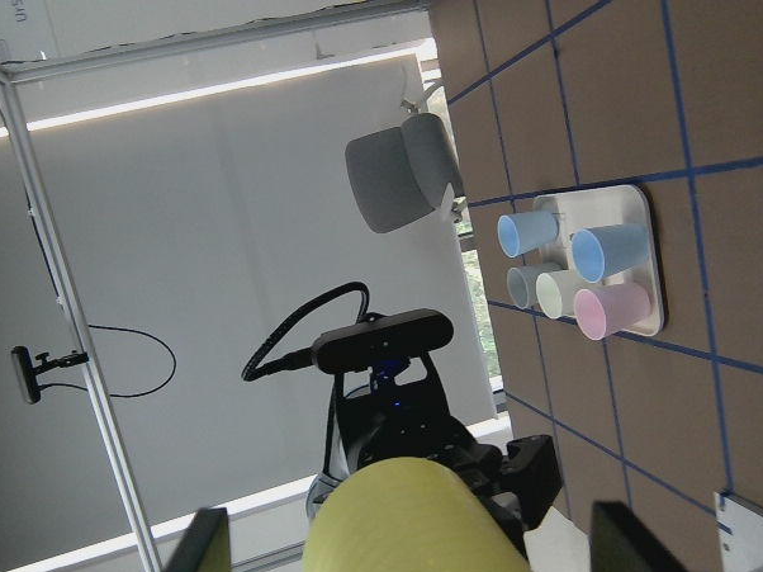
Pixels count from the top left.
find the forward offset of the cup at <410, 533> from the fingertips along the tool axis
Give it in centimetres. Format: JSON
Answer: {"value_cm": 2.9}
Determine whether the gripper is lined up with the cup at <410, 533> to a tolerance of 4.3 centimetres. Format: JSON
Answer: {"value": true}
